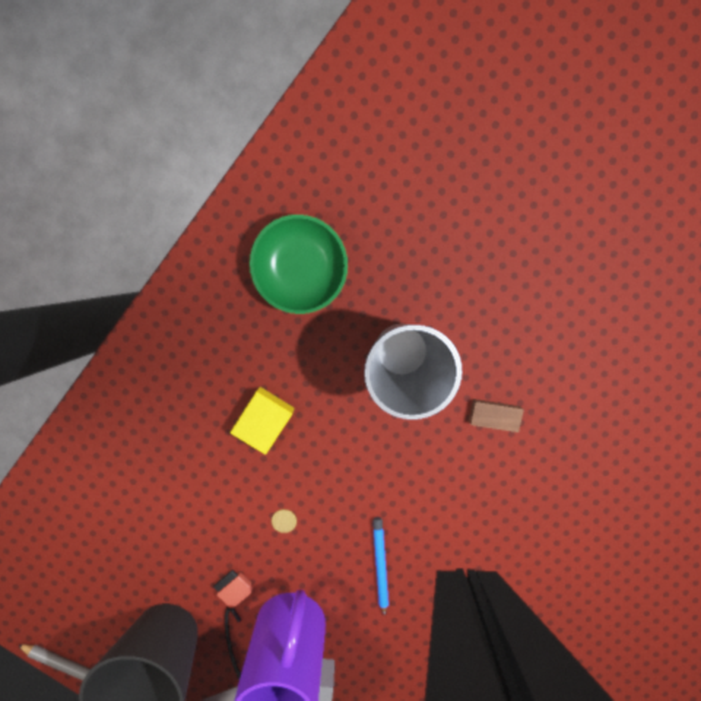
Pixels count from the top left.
Should you shift left or right to be lined up with the point at [305, 479]? Use a full sentence.
The lateral correction needed for the point at [305, 479] is to the left.
Should you shift left or right to be lined up with the coin? Use a full sentence.
The lateral correction needed for the coin is to the left.
Should you shift left or right to be lined up with the plug? Use a full sentence.
The lateral correction needed for the plug is to the left.
Should you shift left or right to be lined up with the block at [495, 415]? Use a full sentence.
The lateral correction needed for the block at [495, 415] is to the right.
Should you shift left or right to be lined up with the point at [86, 425]? Use a full sentence.
The lateral correction needed for the point at [86, 425] is to the left.
How far are you from the pen at [380, 562]? Measure from the fingertips. Answer in cm. Use a full sentence.
The pen at [380, 562] sits 37.9 centimeters from the gripper's fingertips.
Where does the bowl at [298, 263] sit, left or right, with respect to the gripper? Use a full sentence.
Compared with the jaws, the bowl is off to the left.
Which way is the mug at [279, 662] from the hand, and how far along each of the hand's axes in cm? Use a full sentence.
Relative to the gripper's fingertips, the mug at [279, 662] is positioned 9.6 centimeters to the left, 24.4 centimeters down and 24.0 centimeters forward.
